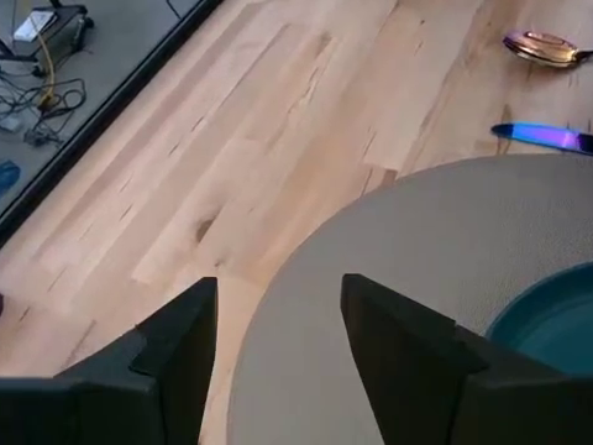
<question>Moving the knife at 566,140 which way, left or right, would make it less off-centre in the picture?</question>
<answer>left</answer>
<question>For the quickest grab of the spoon at 544,48, should the gripper parked at the left or right edge of the picture be used?</question>
<answer>right</answer>
<question>Suppose a sheet of paper hides the photo's left half. Would most of the knife at 566,140 be hidden?</question>
<answer>no</answer>
<question>If the picture were mirrored top-to-bottom, would the knife at 566,140 then sit nearer the top edge than the spoon at 544,48?</question>
<answer>yes</answer>
